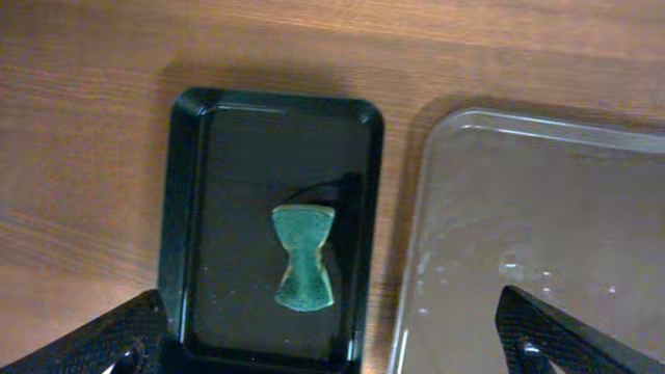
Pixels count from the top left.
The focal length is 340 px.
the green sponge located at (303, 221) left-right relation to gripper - left
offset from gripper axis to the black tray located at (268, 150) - 6.4 cm to the left, then 4.1 cm down
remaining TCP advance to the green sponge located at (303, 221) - 18.5 cm
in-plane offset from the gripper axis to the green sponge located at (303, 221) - 2.6 cm to the left, then 8.7 cm down
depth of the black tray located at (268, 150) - 33.2 cm
